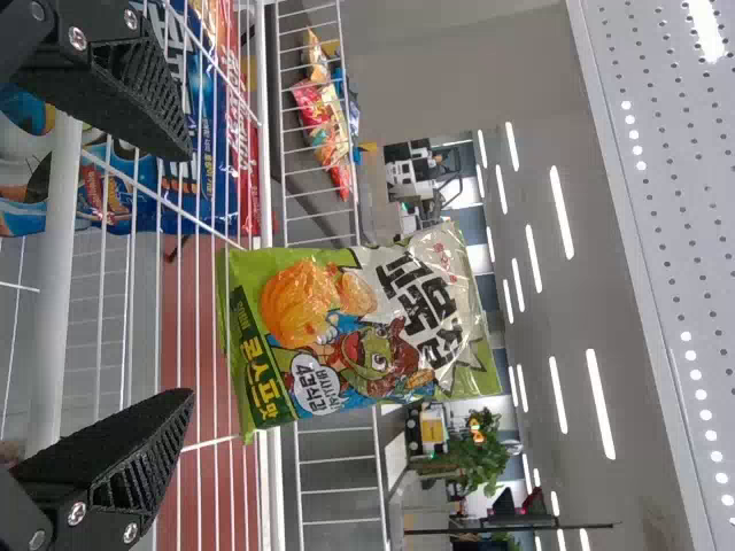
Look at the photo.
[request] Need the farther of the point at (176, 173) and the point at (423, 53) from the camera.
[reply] The point at (423, 53) lies farther out.
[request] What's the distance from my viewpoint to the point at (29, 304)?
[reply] The point at (29, 304) sits about 49.5 centimeters away.
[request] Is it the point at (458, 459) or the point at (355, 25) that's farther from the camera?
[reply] My answer is the point at (458, 459).
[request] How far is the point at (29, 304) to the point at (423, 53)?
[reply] I'd say 175.6 centimeters.
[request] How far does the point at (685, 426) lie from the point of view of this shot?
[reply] Around 37.7 centimeters.
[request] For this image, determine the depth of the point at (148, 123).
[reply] 12.4 centimeters, roughly.
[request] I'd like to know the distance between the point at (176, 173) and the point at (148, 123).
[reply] Straight line: 32.8 centimeters.
